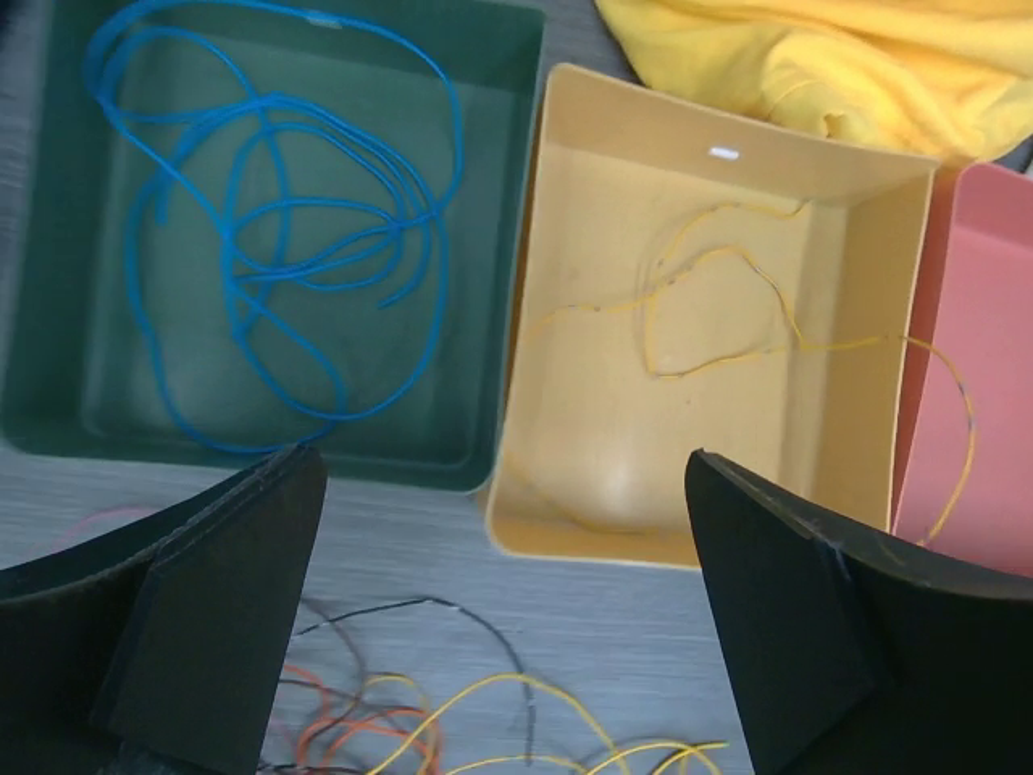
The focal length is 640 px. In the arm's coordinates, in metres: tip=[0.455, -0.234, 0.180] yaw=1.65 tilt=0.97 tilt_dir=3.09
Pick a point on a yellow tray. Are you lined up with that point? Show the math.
Yellow tray: pixel (599, 430)
Going straight down, the gripper lands at: (446, 454)
Error right in the image ~ 0.076 m
Error up in the image ~ 0.011 m
Image right, in the arm's axes = (cos(yaw), sin(yaw)) = (cos(1.65), sin(1.65)) = (-0.079, 0.997)
Image up, in the arm's axes = (-sin(yaw), cos(yaw)) = (-0.997, -0.079)
Move = error right * image right + error up * image up = 0.076 * (-0.079, 0.997) + 0.011 * (-0.997, -0.079) = (-0.017, 0.075) m
Goal = tip + move = (0.455, -0.234) + (-0.017, 0.075) = (0.438, -0.159) m
Length of the move = sqrt((-0.017)**2 + 0.075**2) = 0.077 m
Lined up (within 0.02 m)? 0.077 >= 0.02, so no
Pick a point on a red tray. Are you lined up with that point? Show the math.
Red tray: pixel (986, 323)
Going straight down, the gripper lands at: (446, 454)
Error right in the image ~ 0.307 m
Error up in the image ~ 0.072 m
Image right, in the arm's axes = (cos(yaw), sin(yaw)) = (cos(1.65), sin(1.65)) = (-0.079, 0.997)
Image up, in the arm's axes = (-sin(yaw), cos(yaw)) = (-0.997, -0.079)
Move = error right * image right + error up * image up = 0.307 * (-0.079, 0.997) + 0.072 * (-0.997, -0.079) = (-0.096, 0.300) m
Goal = tip + move = (0.455, -0.234) + (-0.096, 0.300) = (0.359, 0.066) m
Length of the move = sqrt((-0.096)**2 + 0.300**2) = 0.315 m
Lined up (within 0.02 m)? 0.315 >= 0.02, so no
